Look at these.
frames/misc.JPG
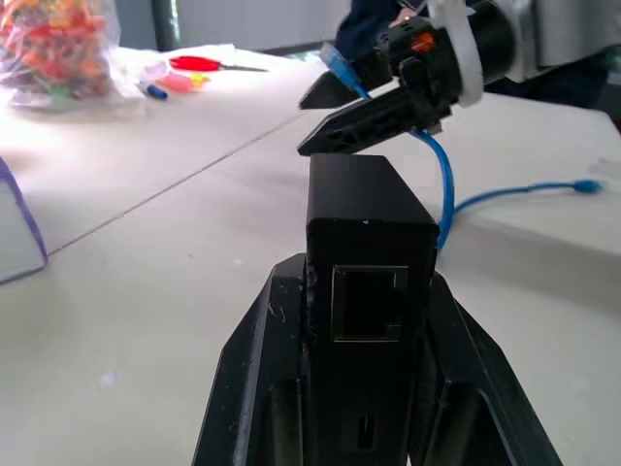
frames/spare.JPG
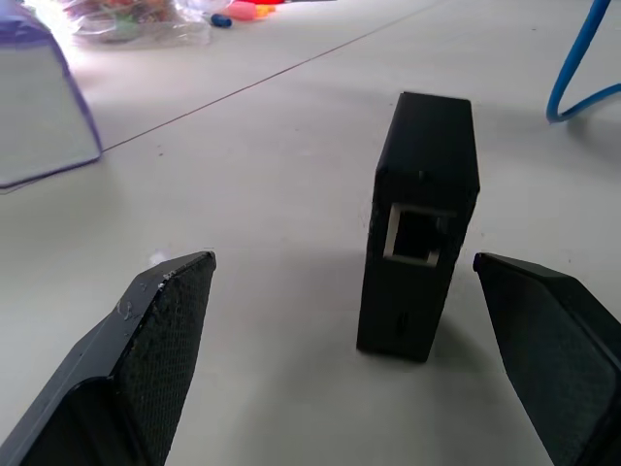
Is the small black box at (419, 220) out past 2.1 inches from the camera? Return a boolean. true
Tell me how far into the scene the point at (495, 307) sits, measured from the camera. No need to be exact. Around 4 inches.
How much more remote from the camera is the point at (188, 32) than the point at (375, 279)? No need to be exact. Roughly 14 inches farther from the camera.
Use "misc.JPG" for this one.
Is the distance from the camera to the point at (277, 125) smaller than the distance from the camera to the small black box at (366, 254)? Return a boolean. false
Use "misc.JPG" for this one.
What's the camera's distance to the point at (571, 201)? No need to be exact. 13 inches from the camera.
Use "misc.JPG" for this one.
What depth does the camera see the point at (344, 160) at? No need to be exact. The depth is 4 inches.
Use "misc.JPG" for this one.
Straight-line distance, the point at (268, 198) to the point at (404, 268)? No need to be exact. Just about 9 inches.
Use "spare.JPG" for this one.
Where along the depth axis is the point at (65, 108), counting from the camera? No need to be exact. 7 inches or so.
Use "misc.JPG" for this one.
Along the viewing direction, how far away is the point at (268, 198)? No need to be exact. 12 inches.
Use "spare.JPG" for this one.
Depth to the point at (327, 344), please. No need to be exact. 4 inches, roughly.
